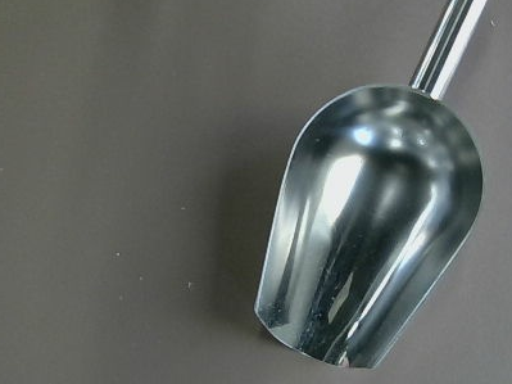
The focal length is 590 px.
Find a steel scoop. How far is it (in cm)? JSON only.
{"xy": [379, 200], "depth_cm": 30.8}
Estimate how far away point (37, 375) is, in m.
0.32
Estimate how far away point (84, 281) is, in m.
0.33
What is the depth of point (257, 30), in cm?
33.8
